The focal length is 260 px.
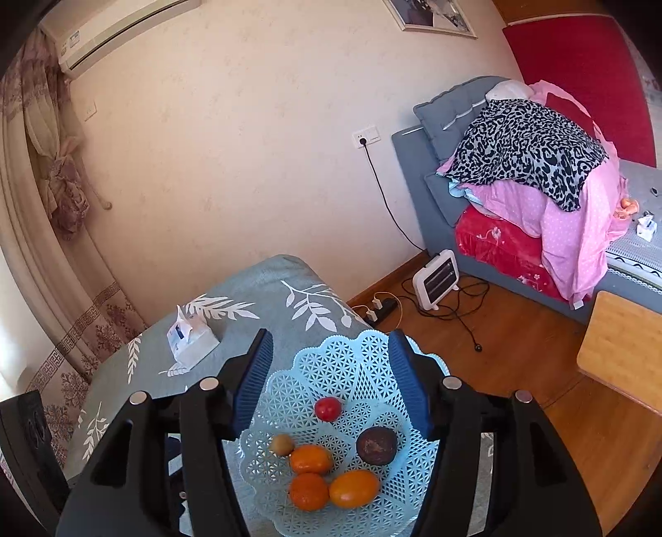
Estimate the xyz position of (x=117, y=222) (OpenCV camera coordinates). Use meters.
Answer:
(-1.040, -0.239, 0.920)

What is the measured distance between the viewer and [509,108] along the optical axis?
898mm

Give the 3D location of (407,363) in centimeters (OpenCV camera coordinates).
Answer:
(3.1, 3.7, 9.3)

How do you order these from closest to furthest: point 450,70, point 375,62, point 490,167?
1. point 490,167
2. point 375,62
3. point 450,70

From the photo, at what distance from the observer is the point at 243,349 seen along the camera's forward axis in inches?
16.58

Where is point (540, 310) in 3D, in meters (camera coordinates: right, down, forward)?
(1.063, 0.199, 0.935)

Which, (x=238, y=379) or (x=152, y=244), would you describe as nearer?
(x=238, y=379)

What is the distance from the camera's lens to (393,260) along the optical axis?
1615 mm

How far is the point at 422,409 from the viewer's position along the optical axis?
0.233ft

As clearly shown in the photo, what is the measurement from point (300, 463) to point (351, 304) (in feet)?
4.51

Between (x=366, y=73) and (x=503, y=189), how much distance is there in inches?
40.10

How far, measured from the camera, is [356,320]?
14.90 inches

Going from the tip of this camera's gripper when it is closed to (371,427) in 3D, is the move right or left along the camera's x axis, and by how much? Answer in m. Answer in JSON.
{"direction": "right", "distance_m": 0.039}

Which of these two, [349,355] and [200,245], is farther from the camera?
[200,245]

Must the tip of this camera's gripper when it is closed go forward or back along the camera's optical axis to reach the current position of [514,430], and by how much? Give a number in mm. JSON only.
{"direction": "back", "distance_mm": 79}

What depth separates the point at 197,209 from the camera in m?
1.08

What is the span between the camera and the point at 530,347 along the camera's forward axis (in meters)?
0.83

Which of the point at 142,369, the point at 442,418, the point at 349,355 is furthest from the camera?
the point at 142,369

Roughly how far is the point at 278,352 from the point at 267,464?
0.638ft

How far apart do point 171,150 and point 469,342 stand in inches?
66.15

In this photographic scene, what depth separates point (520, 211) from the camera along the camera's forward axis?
2.844 ft

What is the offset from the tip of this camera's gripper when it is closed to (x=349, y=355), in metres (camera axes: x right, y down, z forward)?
(0.022, 0.057, 0.141)

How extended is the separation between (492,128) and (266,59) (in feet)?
4.09

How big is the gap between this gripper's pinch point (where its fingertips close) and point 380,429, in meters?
0.13

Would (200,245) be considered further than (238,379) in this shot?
Yes

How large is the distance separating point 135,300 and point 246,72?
4.306 ft

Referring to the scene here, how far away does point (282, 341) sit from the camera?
0.40 meters
